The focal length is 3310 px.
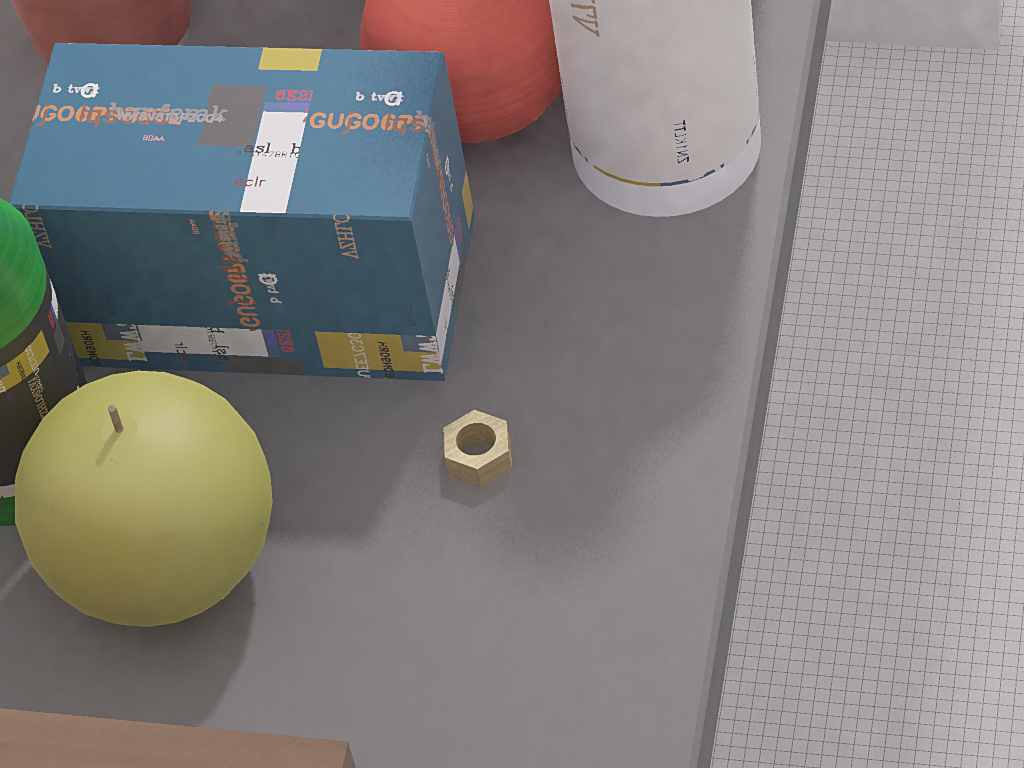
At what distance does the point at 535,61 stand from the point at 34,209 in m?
0.169

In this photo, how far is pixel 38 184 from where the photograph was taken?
0.986 meters

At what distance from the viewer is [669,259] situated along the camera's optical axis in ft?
3.425

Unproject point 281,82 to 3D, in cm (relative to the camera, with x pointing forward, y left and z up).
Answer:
(100.0, 7.0, 9.1)

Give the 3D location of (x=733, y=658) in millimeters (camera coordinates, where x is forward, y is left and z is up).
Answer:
(1777, -119, -147)

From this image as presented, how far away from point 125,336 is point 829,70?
1.058 meters

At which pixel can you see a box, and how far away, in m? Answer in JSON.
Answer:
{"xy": [251, 208], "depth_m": 0.971}

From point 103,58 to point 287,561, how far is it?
0.165 m

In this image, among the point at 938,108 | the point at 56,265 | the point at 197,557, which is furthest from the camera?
the point at 938,108

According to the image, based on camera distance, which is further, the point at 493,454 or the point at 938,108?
the point at 938,108

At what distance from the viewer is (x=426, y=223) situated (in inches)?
38.76

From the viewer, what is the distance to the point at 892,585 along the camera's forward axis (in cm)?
179.4

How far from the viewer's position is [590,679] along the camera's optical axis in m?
0.954

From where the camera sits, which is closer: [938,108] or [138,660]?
[138,660]

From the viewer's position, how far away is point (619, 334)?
102.8cm

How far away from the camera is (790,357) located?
6.215 ft

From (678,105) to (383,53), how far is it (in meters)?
0.092

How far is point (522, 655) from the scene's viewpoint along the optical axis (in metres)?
0.961
